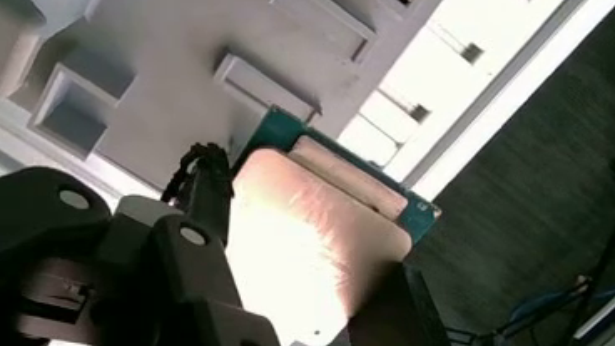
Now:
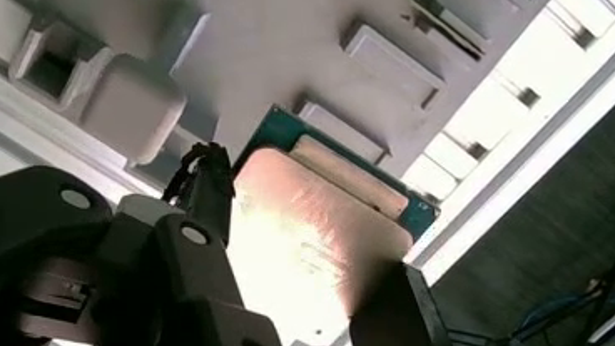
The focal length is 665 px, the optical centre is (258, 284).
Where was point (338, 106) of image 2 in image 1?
[262, 59]
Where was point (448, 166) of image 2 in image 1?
[387, 128]
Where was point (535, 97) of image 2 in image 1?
[478, 53]
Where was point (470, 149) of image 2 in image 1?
[411, 111]
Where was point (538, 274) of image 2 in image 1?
[525, 270]
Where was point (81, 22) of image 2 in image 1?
out of view
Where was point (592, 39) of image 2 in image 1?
out of view
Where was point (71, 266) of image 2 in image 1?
on the gripper
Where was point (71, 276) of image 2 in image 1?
on the gripper
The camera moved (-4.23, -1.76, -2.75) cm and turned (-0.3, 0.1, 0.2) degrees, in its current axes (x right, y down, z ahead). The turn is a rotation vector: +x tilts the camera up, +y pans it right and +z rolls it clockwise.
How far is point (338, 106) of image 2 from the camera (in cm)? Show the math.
Same point in image 1: (262, 59)
Lens distortion: small
Without the rotation = (262, 59) rotated by (0.3, -0.1, -0.2) degrees = (260, 55)
Parallax in x = 260 − 338 = -78 px
Pixels from centre = 260 − 258 = 2 px
Depth = (focal length × move right − pixels from centre × move ahead) / parallax = (665 × (-4.23) − 2 × (-2.75)) / (-78) = (-2812.95 − (-5.5)) / (-78) = -2807.45 / (-78) = 36.0 cm
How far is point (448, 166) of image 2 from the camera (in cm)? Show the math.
Same point in image 1: (387, 128)
Lens distortion: small
Without the rotation = (387, 128) rotated by (0.3, -0.1, -0.2) degrees = (385, 124)
Parallax in x = 385 − 448 = -63 px
Pixels from centre = 385 − 258 = 127 px
Depth = (focal length × move right − pixels from centre × move ahead) / parallax = (665 × (-4.23) − 127 × (-2.75)) / (-63) = (-2812.95 − (-349.25)) / (-63) = -2463.7 / (-63) = 39.1 cm
